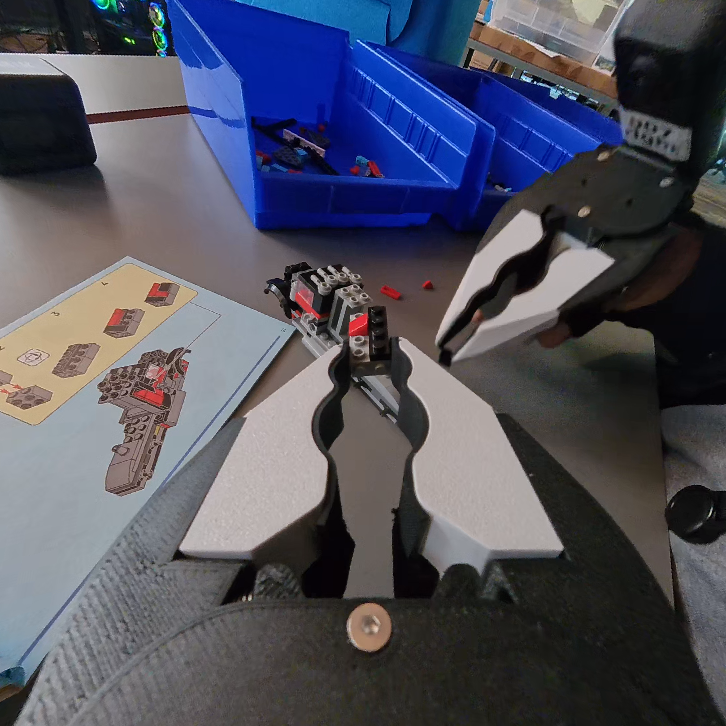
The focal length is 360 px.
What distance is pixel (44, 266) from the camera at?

23.1 cm

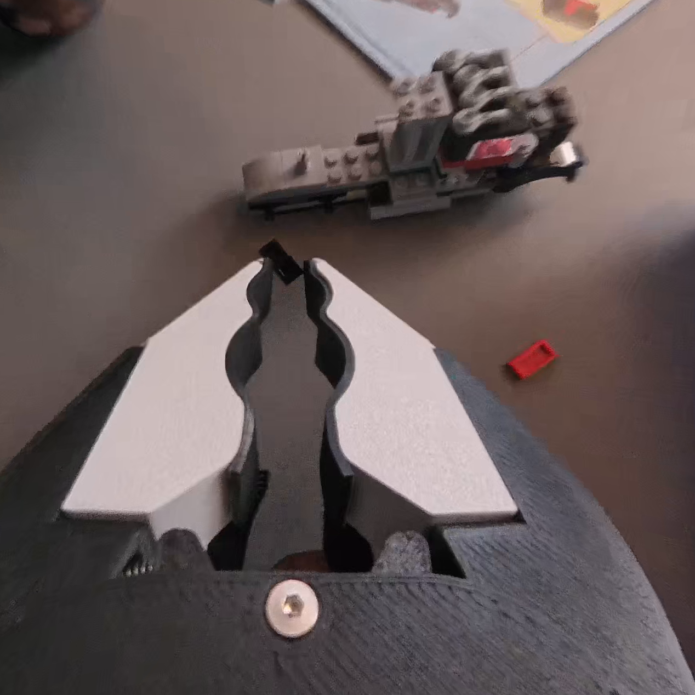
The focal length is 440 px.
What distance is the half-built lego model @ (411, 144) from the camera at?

15.1 cm

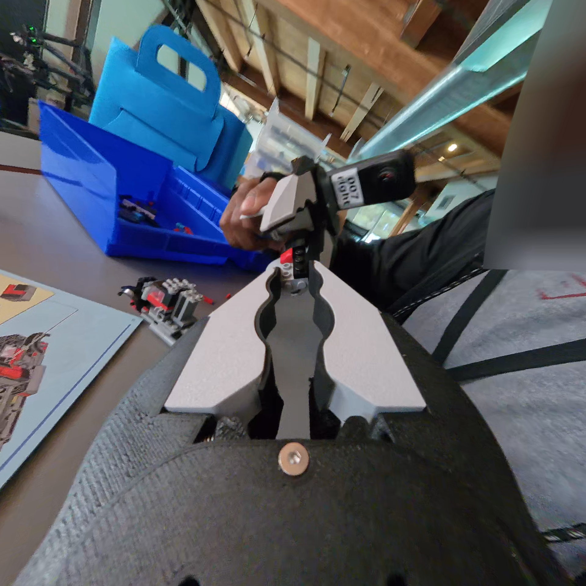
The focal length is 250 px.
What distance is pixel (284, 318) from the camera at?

40.5 cm

